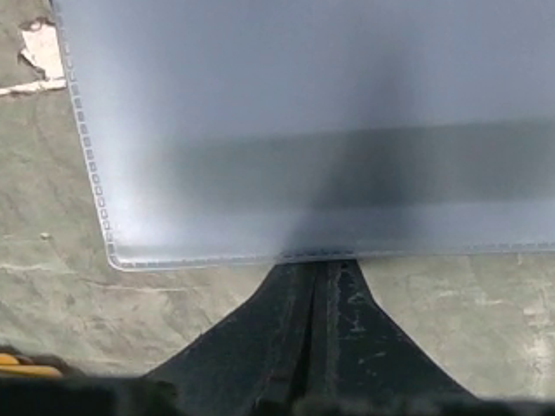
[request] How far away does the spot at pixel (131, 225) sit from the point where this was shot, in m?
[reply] 0.128 m
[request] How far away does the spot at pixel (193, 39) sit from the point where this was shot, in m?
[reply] 0.115 m
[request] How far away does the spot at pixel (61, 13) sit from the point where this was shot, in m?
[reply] 0.118 m
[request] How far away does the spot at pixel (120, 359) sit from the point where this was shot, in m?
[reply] 0.185 m
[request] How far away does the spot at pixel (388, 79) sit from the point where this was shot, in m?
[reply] 0.111 m
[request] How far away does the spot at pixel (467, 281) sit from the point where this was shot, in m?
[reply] 0.150 m
